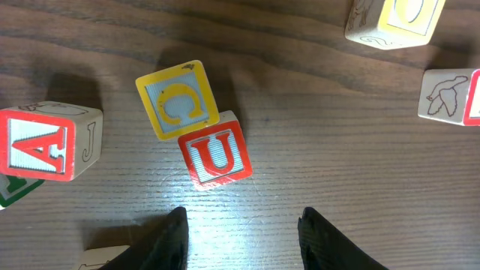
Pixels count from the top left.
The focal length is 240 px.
Per the end effector's camera, does it need to go up or down to point at the yellow-faced cube at pixel (391, 25)? Tell me briefly.
Up, as the camera sees it.
Which direction, left or right, aligns the end effector with the yellow-faced cube at pixel (391, 25)? Tell me briefly.
I'm going with right.
If the hand keeps moving straight where it points, how far until the fingertips are level with the yellow-faced cube at pixel (391, 25)? Tell me briefly.
Still 2.1 in.
